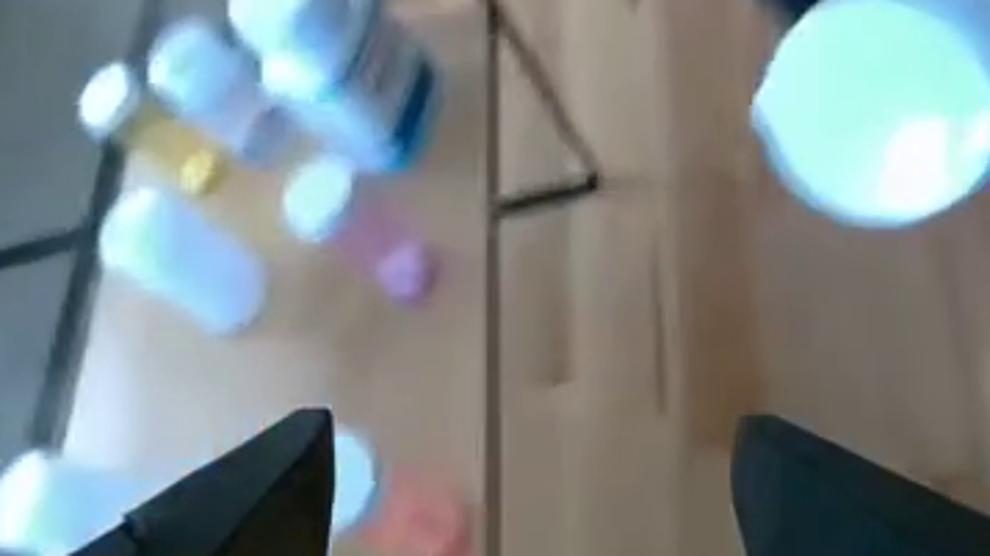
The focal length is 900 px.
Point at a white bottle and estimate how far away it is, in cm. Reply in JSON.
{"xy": [167, 247], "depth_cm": 32.0}
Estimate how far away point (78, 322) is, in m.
1.986
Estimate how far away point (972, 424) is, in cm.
35.5
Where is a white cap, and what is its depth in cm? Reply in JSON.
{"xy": [319, 183], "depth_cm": 28.0}
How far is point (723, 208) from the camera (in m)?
0.447
